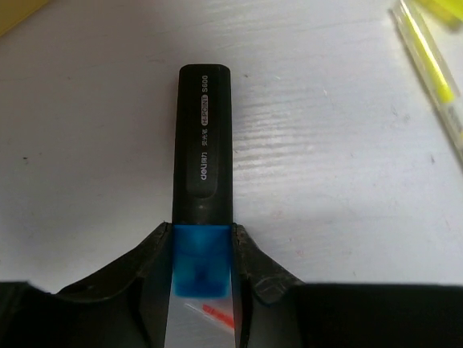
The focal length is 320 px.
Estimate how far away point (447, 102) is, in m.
0.15
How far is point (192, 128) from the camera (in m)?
0.14
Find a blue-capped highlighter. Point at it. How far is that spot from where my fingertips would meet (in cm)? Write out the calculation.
Where the fingertips would meet: pixel (202, 231), depth ≈ 14.9 cm
Blue-capped highlighter: pixel (202, 172), depth ≈ 13.9 cm
Forward = object depth − fingertip depth = 13.9 − 14.9 = -1.0 cm
Right of the fingertips ≈ 0.0 cm
Down from the fingertips ≈ -2.7 cm
Distance = √(forward² + right² + down²) = √((-1.0)² + 0.0² + (-2.7)²) = 2.9 cm
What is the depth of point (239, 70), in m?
0.15
